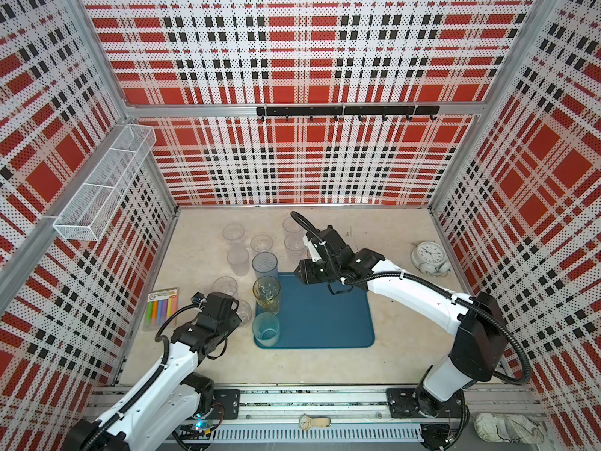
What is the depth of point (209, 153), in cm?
107.1
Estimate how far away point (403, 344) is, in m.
0.85
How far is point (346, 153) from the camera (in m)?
1.08
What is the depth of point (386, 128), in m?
0.99
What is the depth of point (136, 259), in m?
1.00
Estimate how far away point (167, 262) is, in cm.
106.6
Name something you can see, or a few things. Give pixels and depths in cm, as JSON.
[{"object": "blue textured plastic cup", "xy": [264, 263], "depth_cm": 94.2}, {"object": "clear cup", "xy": [260, 243], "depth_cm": 108.1}, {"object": "black hook rail", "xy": [336, 111], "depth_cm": 89.6}, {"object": "white wire mesh basket", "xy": [91, 210], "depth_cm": 70.7}, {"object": "clear cup middle row", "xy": [261, 243], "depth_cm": 108.2}]
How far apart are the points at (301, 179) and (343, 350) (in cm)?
69.2
